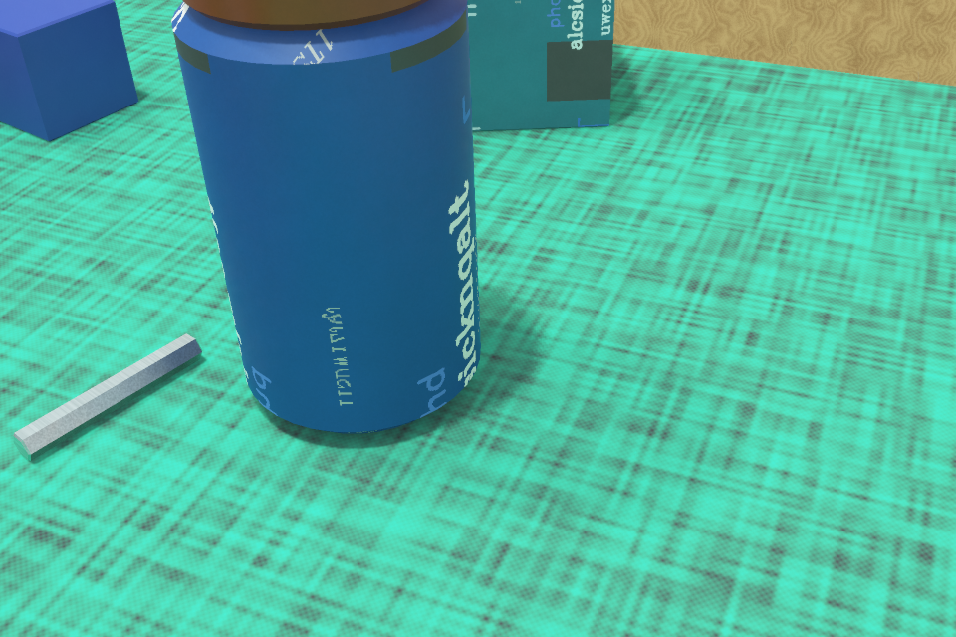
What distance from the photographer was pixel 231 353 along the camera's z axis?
298 mm

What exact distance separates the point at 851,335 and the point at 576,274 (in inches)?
3.24

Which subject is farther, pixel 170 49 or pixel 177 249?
pixel 170 49

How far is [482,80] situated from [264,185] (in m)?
0.187

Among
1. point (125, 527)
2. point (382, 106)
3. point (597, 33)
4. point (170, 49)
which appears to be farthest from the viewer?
point (170, 49)

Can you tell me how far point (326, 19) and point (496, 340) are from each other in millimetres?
121

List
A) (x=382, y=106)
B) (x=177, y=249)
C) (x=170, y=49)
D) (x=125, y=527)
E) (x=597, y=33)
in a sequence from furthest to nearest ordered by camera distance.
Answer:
(x=170, y=49), (x=597, y=33), (x=177, y=249), (x=125, y=527), (x=382, y=106)

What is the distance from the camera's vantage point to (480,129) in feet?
1.329

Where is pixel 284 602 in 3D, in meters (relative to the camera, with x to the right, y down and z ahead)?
(-0.042, 0.061, 0.227)

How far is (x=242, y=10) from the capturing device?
0.665 ft

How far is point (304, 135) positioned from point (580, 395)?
10.7 cm

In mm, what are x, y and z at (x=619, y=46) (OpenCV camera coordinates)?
(63, -122, 471)

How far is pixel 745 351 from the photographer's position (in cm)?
29.1

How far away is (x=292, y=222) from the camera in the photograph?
226mm

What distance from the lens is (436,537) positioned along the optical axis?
0.788 feet

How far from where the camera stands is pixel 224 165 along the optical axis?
0.226 meters

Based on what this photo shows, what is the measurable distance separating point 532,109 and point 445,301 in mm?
169

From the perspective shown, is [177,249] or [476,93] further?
[476,93]

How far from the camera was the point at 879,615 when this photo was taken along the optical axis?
219mm

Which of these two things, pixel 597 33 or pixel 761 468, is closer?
pixel 761 468

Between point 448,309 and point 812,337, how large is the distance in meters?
0.109

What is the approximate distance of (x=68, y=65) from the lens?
40.5cm

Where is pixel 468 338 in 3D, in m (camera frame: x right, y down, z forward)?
(-0.002, 0.005, 0.268)
